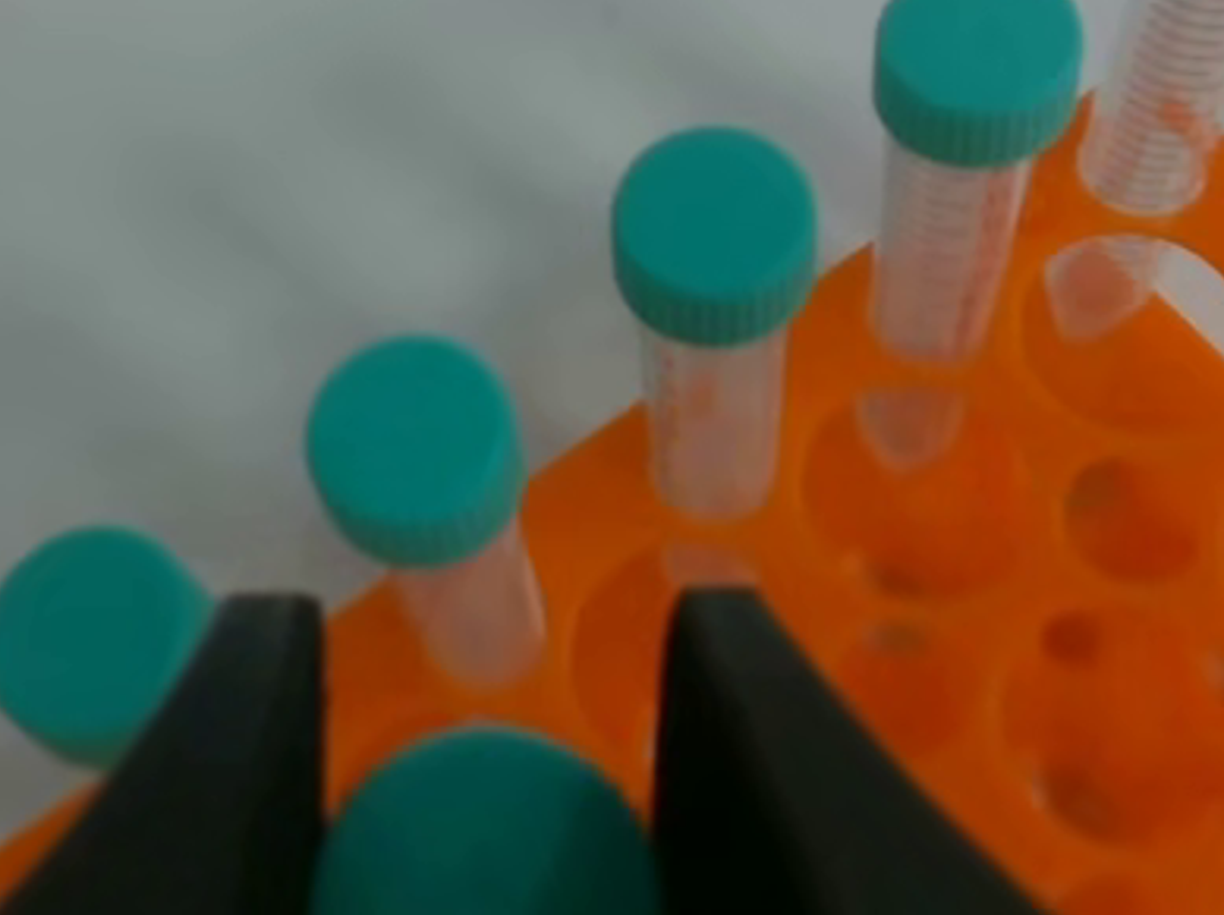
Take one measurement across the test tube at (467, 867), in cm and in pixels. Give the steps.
Real size: about 1.9 cm
Edges: (319, 867), (652, 867)
Size in pixels = 652 - 319 = 333 px
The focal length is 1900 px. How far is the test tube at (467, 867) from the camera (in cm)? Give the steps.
Distance = focal length * real size / size in pixels = 1900 * 1.9 / 333 = 10.8 cm
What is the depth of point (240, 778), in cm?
9.3
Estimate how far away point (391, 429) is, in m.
0.191
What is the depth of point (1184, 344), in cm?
29.8
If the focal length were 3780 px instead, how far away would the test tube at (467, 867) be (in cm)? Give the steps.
Distance = focal length * real size / size in pixels = 3780 * 1.9 / 333 = 21.6 cm
